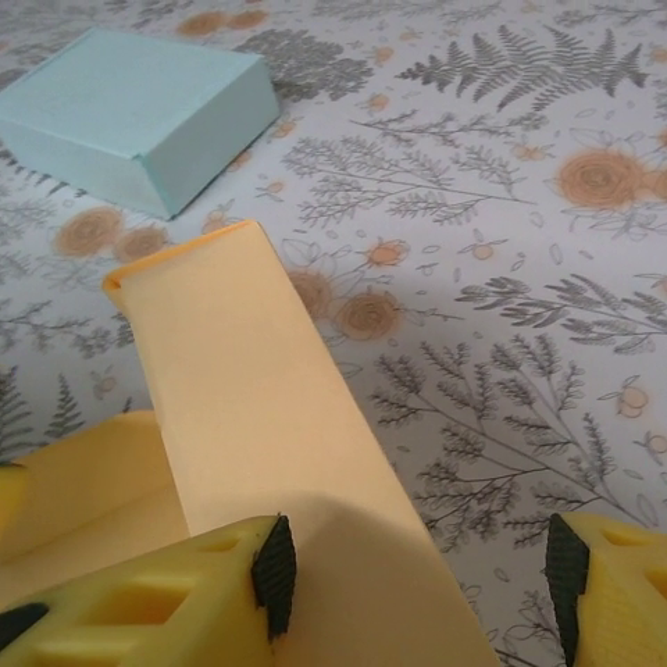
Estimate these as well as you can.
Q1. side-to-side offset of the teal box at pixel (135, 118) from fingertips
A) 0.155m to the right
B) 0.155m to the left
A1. B)

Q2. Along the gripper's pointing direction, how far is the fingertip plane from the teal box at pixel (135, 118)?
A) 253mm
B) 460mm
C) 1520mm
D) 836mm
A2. A)

